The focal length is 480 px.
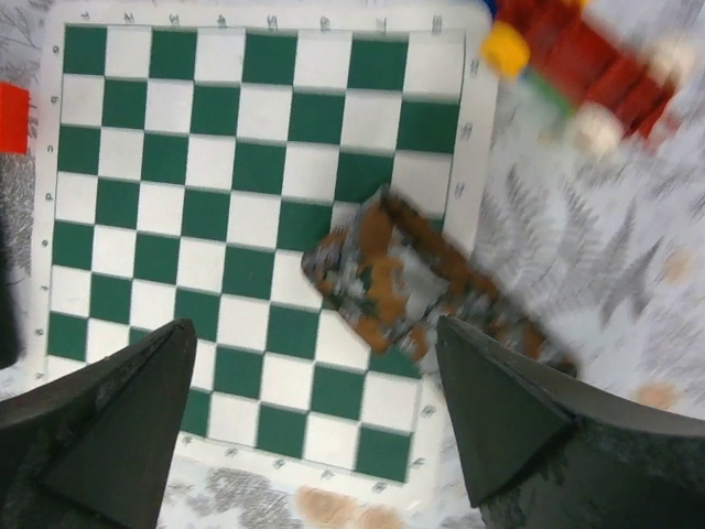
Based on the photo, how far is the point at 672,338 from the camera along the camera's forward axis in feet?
0.979

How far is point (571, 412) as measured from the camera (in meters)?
0.079

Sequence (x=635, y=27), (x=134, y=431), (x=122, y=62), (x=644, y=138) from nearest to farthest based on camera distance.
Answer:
(x=134, y=431), (x=644, y=138), (x=635, y=27), (x=122, y=62)

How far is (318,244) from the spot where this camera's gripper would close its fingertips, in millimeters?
150

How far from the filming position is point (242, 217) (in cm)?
33.4

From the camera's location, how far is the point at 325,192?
1.061 feet

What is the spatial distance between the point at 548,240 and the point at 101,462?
28.2 centimetres

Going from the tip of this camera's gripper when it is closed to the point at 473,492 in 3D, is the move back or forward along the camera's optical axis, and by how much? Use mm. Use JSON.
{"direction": "back", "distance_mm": 26}

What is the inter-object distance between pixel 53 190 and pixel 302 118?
208 mm

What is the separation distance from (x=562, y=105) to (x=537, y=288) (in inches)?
4.42

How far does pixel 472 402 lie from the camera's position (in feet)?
0.402

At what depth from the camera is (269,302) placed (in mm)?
335

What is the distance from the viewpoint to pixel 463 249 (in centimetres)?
31.0

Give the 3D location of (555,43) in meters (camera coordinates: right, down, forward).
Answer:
(0.106, -0.116, 0.258)

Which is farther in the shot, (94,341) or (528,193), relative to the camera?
(94,341)

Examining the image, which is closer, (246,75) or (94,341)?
(246,75)

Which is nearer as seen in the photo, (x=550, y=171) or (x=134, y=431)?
(x=134, y=431)

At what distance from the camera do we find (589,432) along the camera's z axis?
7.1cm

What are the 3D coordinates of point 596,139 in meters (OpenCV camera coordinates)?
(0.124, -0.064, 0.252)

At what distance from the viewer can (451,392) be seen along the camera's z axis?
0.142m

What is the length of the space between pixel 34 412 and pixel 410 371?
271 mm

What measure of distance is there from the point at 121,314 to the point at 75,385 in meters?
0.295

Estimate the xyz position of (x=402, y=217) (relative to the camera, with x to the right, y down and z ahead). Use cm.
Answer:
(3.1, -2.9, 30.3)

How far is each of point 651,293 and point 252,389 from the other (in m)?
0.266

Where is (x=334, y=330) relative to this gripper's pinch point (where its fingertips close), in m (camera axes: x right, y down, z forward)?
(-0.001, 0.025, 0.181)

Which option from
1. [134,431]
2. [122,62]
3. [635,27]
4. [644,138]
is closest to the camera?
[134,431]

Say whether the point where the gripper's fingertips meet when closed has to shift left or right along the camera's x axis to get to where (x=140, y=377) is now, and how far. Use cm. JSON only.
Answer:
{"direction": "left", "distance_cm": 3.6}
